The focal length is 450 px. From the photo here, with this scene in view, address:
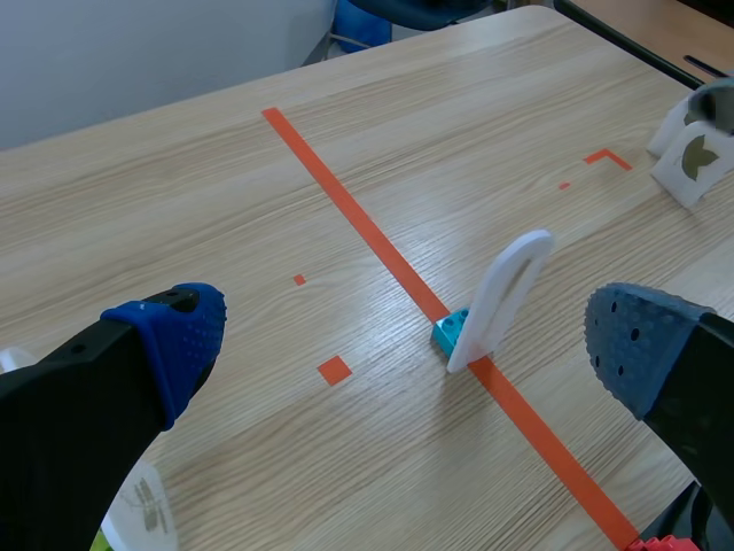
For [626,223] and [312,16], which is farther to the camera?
[312,16]

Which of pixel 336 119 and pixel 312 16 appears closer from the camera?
pixel 336 119

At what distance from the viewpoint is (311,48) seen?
5.594 ft

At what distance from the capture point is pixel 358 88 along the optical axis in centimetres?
56.4

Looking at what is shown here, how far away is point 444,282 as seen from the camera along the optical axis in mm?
402

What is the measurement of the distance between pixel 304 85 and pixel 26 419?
0.565 meters

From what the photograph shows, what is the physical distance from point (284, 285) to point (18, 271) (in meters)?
0.224

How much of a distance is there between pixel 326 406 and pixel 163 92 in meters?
1.027

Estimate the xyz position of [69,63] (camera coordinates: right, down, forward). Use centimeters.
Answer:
(-55.6, -40.9, 82.3)

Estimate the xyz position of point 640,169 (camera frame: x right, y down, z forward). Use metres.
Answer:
(0.310, -0.133, 0.514)

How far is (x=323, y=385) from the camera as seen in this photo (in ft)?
1.118

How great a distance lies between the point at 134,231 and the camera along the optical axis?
41.0 cm

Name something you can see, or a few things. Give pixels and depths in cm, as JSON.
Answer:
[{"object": "white arched stand", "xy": [501, 301], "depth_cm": 30.4}]

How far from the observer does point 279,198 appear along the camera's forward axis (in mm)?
447

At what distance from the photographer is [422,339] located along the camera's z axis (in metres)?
0.368

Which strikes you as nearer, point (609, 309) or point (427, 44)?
point (609, 309)

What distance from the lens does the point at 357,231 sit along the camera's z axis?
42.9cm

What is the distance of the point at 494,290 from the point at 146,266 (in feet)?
0.958
